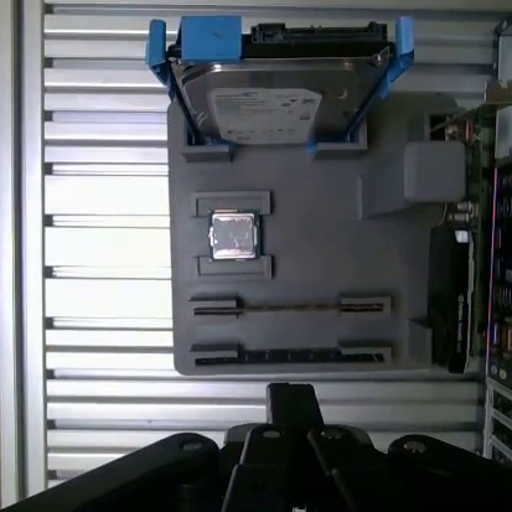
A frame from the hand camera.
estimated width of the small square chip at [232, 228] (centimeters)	3.5
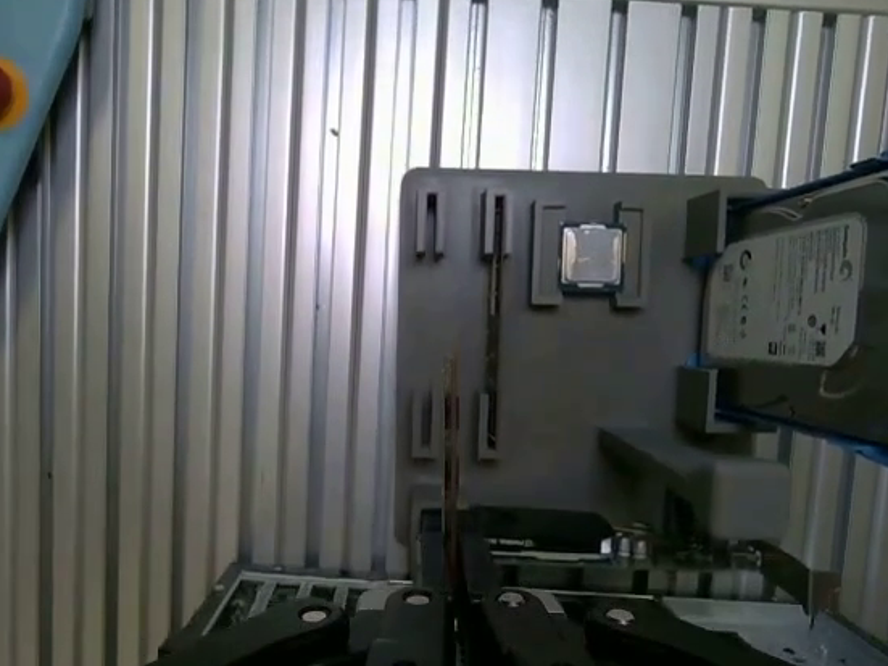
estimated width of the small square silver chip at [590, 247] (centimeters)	3.4
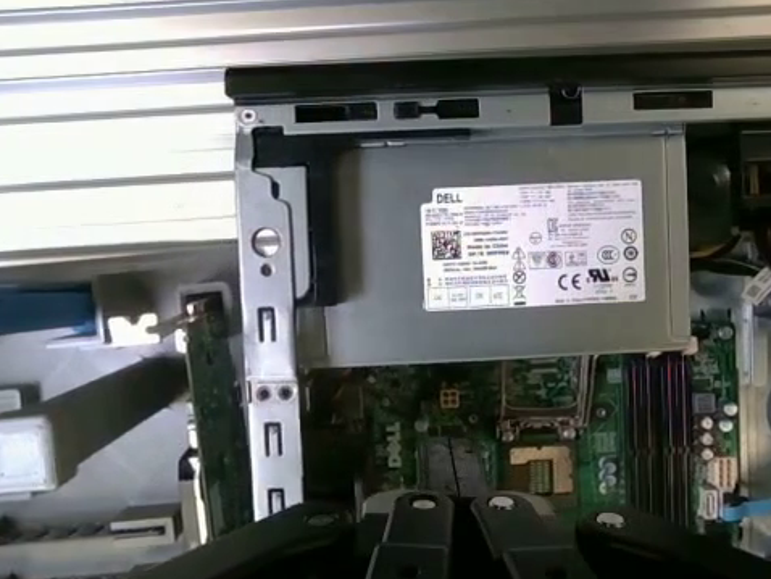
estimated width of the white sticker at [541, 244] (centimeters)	4.2
